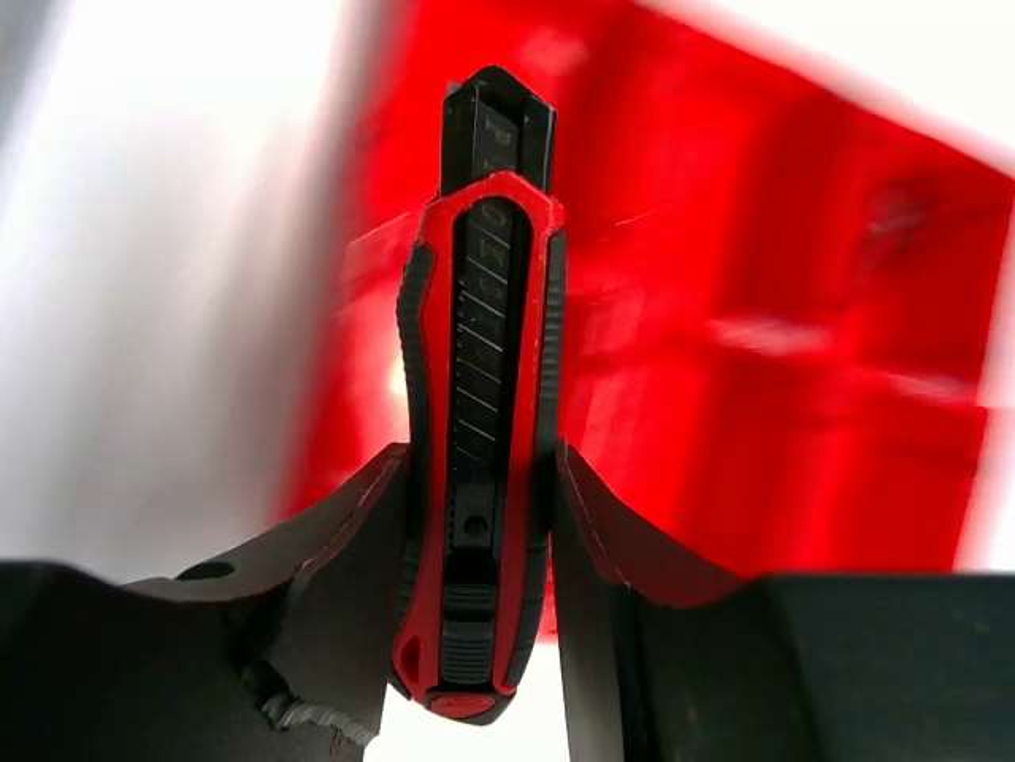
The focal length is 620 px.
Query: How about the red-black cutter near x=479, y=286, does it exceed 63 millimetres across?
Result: No
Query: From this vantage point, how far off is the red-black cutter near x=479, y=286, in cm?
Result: Roughly 12.6 centimetres
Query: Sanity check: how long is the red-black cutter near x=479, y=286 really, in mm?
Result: Roughly 141 millimetres
